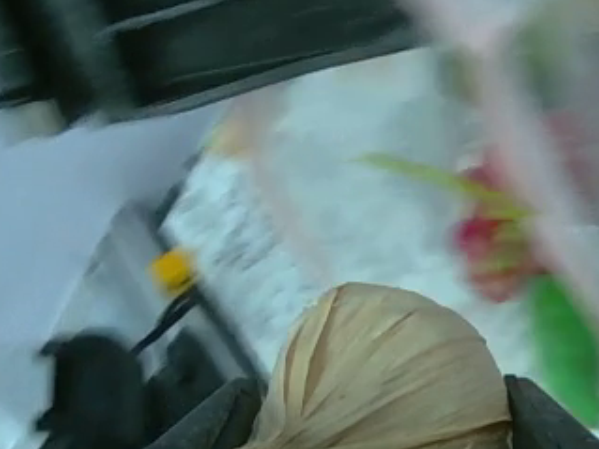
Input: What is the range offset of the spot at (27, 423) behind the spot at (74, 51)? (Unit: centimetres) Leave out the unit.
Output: 28.8
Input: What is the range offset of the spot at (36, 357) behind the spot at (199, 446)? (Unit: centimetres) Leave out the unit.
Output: 41.4
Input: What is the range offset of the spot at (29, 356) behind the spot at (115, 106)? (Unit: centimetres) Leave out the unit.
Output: 30.5
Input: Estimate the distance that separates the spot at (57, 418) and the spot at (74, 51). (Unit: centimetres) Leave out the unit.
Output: 35.3
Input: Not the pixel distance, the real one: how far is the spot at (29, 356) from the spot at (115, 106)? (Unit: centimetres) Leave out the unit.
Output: 34.6
